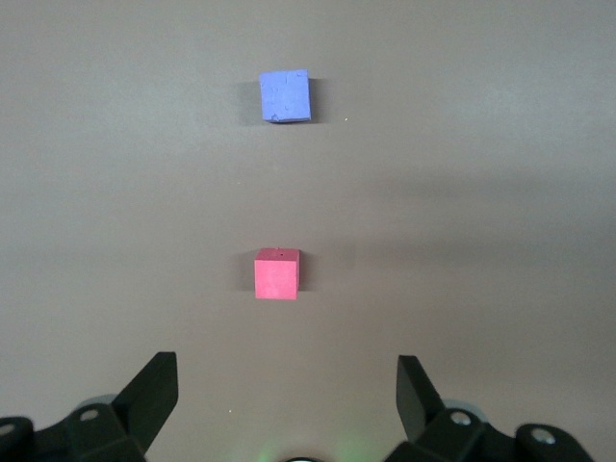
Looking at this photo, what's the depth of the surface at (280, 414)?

656 millimeters

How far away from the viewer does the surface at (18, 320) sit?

625 millimeters

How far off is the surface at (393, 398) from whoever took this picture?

641 millimeters

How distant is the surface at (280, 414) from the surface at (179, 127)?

506 millimeters

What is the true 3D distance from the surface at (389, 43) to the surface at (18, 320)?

735 millimeters

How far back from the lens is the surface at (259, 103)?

531 millimeters

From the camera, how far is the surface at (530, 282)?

583 millimeters

